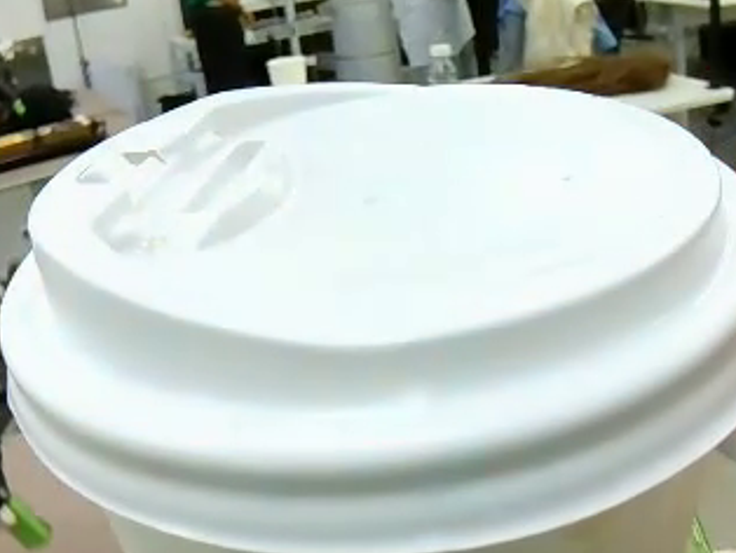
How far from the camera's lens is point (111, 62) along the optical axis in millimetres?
5875

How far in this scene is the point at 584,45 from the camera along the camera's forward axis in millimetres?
2554

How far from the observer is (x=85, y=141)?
2072 millimetres

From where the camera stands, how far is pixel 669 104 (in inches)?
71.40

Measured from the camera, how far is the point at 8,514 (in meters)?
0.483

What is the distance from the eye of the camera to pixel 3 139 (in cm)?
205.6

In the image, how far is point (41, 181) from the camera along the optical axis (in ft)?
6.162

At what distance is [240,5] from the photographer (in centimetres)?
414.5

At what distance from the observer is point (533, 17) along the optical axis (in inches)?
101.22
